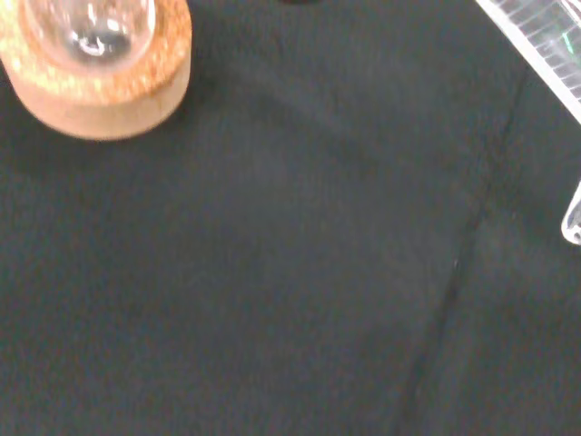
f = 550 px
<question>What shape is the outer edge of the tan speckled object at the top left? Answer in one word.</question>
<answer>Round</answer>
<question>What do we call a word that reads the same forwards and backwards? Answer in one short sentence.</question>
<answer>A word that reads the same both ways is called a palindrome.</answer>
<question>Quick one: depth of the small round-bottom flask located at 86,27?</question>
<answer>8.8 inches</answer>
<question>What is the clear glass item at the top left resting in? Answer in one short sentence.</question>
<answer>It is resting in a round cork ring.</answer>
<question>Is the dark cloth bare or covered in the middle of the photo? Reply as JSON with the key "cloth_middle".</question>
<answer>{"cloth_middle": "bare"}</answer>
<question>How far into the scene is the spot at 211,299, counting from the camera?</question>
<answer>9.1 inches</answer>
